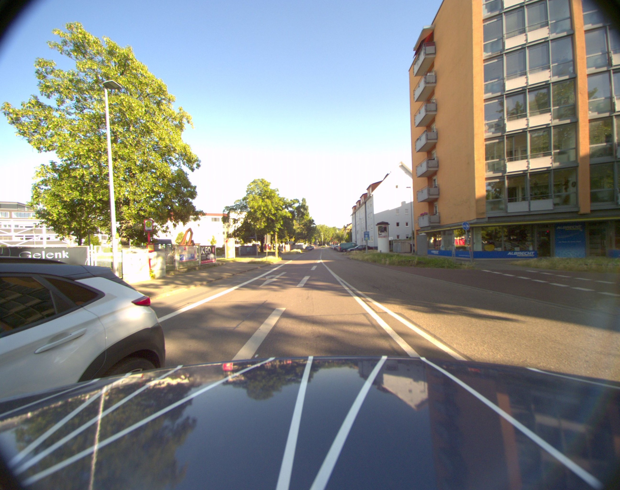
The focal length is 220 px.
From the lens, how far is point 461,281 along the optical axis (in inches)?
373

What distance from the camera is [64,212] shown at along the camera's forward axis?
10.8 metres

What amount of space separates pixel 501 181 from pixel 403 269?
9.50 meters

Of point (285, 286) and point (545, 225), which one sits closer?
point (285, 286)

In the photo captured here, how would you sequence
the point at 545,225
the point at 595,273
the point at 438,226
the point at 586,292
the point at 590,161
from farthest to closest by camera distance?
the point at 438,226, the point at 545,225, the point at 590,161, the point at 595,273, the point at 586,292

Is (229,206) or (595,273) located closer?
(595,273)

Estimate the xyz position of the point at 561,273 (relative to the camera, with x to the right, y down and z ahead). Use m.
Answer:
(12.06, 1.26, 10.48)

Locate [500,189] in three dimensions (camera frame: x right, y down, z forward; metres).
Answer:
(14.09, -4.29, 16.20)

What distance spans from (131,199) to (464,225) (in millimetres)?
20578

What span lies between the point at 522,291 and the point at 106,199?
18956 millimetres

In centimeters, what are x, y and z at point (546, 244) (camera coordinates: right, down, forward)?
(1912, -25, 1772)

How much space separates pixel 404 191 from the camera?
47099 mm

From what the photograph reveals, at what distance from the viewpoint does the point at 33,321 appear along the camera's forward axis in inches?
56.1

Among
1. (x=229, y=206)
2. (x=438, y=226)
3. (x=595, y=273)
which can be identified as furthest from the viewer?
(x=229, y=206)

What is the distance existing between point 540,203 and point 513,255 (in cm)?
375

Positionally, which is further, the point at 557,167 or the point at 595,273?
the point at 557,167

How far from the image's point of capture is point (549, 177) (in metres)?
14.2

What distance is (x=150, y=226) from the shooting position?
1118cm

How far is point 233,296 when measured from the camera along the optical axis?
791 centimetres

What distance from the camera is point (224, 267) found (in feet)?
60.3

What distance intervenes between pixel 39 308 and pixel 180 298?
7.47 metres

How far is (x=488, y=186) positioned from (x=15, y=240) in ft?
360

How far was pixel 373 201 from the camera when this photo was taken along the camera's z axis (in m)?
47.6
